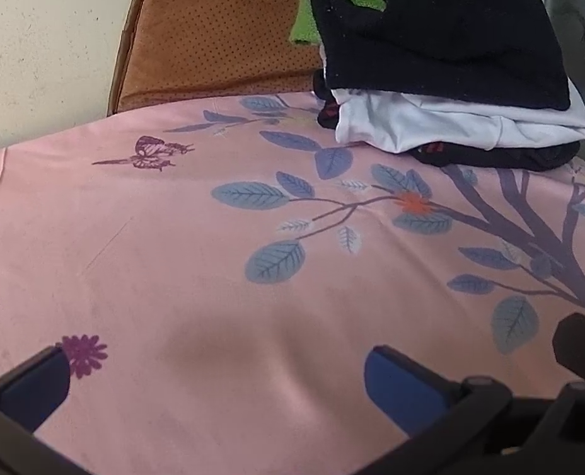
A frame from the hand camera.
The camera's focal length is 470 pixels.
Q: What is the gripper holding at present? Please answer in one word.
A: Nothing
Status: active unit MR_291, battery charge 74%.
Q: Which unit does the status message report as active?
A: Unit MR_291
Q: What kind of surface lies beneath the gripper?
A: The surface is covered with a pink cloth printed with branches, leaves and flowers.
Q: Which is further off, the point at x=267, y=131 or the point at x=135, y=297?
A: The point at x=267, y=131, by depth.
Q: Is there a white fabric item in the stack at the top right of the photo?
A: Yes, a white fabric item is visible in the stack.
Q: What is the distance between the camera and the pink floral cloth at x=148, y=263?
A: I'd say 9.5 in.
